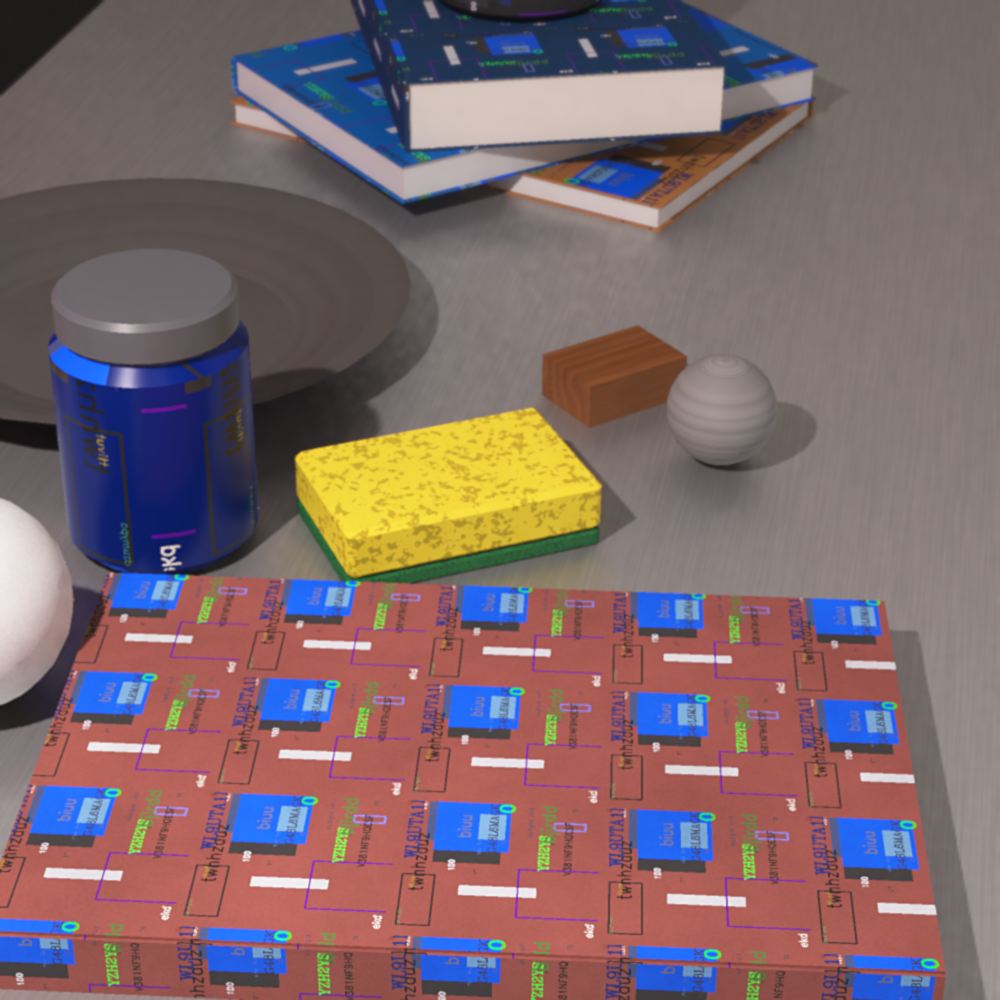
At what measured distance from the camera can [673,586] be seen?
0.753 meters

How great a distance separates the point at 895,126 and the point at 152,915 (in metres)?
0.658

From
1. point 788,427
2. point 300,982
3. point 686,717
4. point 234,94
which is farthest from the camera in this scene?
point 234,94

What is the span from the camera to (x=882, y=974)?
0.569m

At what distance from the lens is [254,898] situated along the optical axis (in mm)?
590

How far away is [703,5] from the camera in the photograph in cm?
125.3

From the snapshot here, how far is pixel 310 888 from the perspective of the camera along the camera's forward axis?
1.947 feet

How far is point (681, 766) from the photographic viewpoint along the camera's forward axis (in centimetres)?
63.9

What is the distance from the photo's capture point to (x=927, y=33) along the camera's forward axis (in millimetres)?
1217

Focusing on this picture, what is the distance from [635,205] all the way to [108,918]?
0.504m

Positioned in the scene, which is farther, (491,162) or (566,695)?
(491,162)

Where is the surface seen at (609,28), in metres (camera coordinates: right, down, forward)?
(0.050, -0.216, 1.037)

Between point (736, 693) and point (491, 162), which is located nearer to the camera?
point (736, 693)

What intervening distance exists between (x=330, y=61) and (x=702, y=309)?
0.265 metres

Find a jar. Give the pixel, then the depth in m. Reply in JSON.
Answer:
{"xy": [154, 411], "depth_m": 0.717}

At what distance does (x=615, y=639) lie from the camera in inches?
27.26

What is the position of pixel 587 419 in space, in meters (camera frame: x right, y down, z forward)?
(0.033, -0.030, 0.844)

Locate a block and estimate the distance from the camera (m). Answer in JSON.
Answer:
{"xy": [611, 375], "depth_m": 0.843}

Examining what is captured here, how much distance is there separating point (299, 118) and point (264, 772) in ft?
1.615
